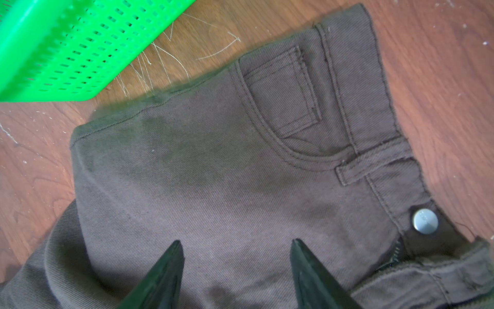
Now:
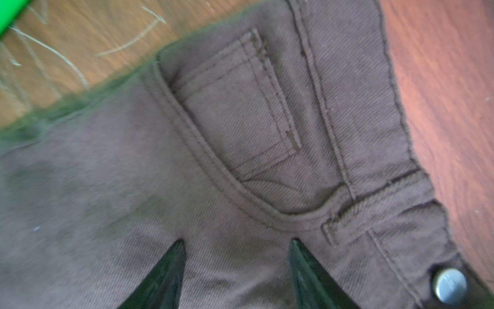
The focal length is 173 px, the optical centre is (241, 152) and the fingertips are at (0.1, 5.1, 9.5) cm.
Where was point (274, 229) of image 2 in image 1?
[301, 169]
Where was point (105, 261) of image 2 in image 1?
[188, 175]
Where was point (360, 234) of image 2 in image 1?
[361, 177]
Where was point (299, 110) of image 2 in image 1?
[321, 95]
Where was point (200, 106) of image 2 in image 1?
[259, 89]
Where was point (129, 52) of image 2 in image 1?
[216, 57]
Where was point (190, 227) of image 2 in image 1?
[244, 161]
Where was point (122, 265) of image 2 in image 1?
[195, 180]
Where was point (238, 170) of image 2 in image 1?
[278, 131]
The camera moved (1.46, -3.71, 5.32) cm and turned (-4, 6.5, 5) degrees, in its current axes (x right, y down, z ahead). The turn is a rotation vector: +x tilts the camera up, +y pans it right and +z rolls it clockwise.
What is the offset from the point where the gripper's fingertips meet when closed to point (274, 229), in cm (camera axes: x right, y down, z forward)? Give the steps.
Same point in image 1: (301, 169)
Lens distortion: small
With the camera's turn undone = (301, 169) rotated by (4, -6.5, -5) degrees = (280, 152)
Parallax in y = 152 - 229 = -77 px
Pixels from centre = 152 - 152 = 0 px
Depth = (focal length * move down - pixels from centre * move ahead) / parallax = (173 * (-3.71) - 0 * 5.32) / (-77) = (-641.83 - 0) / (-77) = -641.83 / (-77) = 8.3 cm
Right of the camera: about 1.6 cm
Down from the camera: about 3.5 cm
From the fingertips = (right, down, depth) - fingertips = (1.6, 3.5, 8.3) - (0.1, 5.1, 9.5) = (1.5, -1.6, -1.2) cm
If I closed now, would that point be between the fingertips? no
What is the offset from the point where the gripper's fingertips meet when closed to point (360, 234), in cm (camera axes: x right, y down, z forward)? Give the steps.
Same point in image 1: (361, 177)
Lens distortion: small
With the camera's turn undone = (361, 177) rotated by (4, -6.5, -5) degrees = (334, 155)
Parallax in y = 155 - 234 = -79 px
Pixels from centre = 155 - 152 = 3 px
Depth = (focal length * move down - pixels from centre * move ahead) / parallax = (173 * (-3.71) - 3 * 5.32) / (-79) = (-641.83 - 15.96) / (-79) = -657.79 / (-79) = 8.3 cm
Right of the camera: about 5.8 cm
Down from the camera: about 3.7 cm
From the fingertips = (right, down, depth) - fingertips = (5.8, 3.7, 8.3) - (0.1, 5.1, 9.5) = (5.7, -1.4, -1.2) cm
If I closed now, would that point be between the fingertips? no
